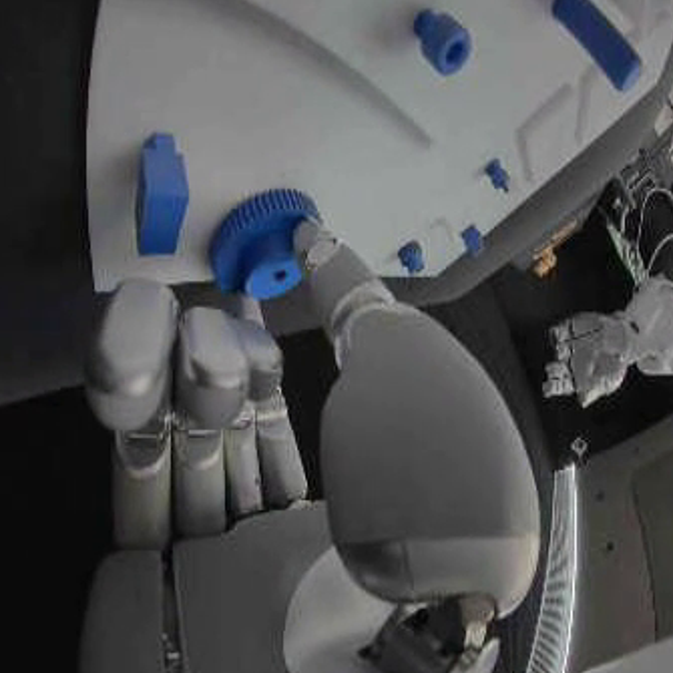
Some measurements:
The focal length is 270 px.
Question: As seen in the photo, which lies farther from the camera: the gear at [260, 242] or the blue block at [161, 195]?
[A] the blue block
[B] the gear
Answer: B

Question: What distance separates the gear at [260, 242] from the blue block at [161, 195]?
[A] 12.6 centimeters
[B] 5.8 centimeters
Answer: B

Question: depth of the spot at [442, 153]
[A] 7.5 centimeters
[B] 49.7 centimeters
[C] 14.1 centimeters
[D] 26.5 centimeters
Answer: C

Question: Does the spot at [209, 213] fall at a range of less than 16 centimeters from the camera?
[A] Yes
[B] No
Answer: A

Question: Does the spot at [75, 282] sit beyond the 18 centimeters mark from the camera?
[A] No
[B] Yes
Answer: A

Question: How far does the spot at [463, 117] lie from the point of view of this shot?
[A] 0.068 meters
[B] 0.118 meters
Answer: B

